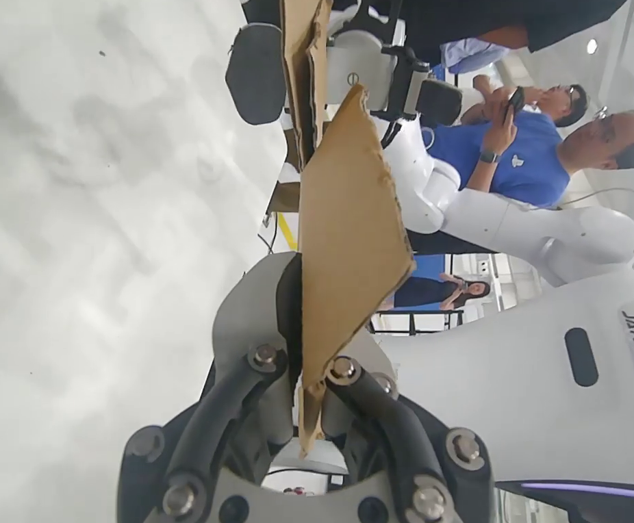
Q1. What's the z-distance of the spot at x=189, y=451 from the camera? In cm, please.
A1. 6 cm

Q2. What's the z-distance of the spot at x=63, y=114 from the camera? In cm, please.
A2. 26 cm

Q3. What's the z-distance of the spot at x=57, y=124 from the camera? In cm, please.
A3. 26 cm

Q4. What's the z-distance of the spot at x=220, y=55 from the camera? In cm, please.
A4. 50 cm

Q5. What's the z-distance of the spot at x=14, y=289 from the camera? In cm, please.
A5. 22 cm

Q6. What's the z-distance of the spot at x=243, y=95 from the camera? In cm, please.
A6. 22 cm

